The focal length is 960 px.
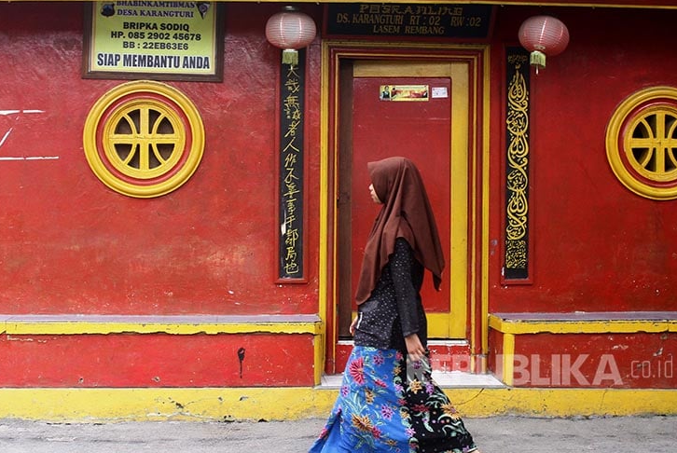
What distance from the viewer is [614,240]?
23.0 ft

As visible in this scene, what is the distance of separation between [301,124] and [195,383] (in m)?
1.96

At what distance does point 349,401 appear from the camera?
5152mm

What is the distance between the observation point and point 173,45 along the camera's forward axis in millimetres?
6796

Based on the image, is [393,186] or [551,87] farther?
[551,87]

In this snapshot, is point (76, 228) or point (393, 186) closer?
point (393, 186)

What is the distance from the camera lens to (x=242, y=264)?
6.87 meters

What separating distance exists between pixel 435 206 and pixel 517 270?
0.77 m

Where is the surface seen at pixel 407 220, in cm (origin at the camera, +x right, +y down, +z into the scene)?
(37, -3, 504)

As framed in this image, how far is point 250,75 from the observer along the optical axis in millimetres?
6842

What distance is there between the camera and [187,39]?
22.3 ft

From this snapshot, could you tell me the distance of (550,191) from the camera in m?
6.98

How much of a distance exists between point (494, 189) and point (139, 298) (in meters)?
2.67

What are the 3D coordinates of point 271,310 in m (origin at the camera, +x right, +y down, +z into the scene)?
(-0.48, 0.61, 6.86)

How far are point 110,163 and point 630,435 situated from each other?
4.03 meters

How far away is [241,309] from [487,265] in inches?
71.1

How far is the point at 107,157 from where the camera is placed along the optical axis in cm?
680

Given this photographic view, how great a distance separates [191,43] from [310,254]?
1.72 m

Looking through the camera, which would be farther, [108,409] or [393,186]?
[108,409]

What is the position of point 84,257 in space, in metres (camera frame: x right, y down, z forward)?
(-1.80, 0.22, 6.81)

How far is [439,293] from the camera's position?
717cm
